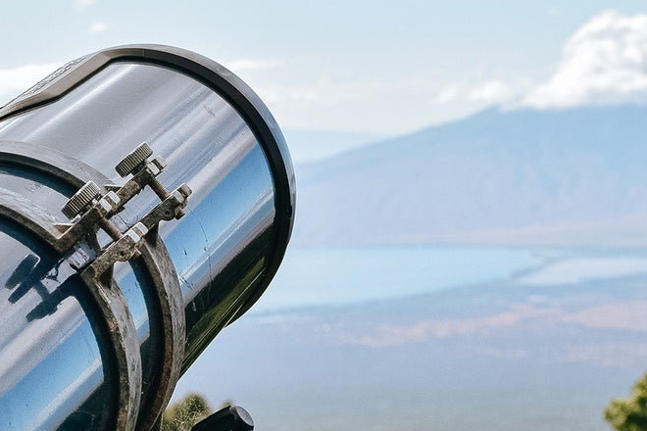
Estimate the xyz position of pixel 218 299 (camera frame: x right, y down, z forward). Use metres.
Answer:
(-0.35, 0.28, 4.79)

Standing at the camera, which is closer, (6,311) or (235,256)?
(6,311)

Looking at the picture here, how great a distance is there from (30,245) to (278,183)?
154 centimetres

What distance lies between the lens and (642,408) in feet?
178

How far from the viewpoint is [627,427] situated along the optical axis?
54.1 m

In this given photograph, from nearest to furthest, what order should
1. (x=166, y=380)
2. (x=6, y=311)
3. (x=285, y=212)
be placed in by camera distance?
(x=6, y=311) < (x=166, y=380) < (x=285, y=212)

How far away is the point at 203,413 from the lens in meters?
5.02

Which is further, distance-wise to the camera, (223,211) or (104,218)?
(223,211)

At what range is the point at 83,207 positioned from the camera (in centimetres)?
386

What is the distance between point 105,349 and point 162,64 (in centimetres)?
156

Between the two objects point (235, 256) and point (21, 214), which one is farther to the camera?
point (235, 256)

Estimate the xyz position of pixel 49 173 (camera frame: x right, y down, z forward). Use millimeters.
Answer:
(-792, -121, 4172)

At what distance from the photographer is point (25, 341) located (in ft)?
11.6

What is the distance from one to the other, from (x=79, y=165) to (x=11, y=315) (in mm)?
812

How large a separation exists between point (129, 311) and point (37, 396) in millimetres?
476

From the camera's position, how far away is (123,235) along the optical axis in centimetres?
385

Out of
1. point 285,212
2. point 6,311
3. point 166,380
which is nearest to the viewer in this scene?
point 6,311

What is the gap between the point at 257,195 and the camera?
5021 mm

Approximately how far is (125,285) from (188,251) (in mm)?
496

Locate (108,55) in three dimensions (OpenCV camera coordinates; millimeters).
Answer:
(-760, -567, 5124)

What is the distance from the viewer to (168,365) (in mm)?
4217

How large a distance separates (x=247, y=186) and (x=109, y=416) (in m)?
1.29

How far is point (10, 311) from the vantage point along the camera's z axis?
140 inches
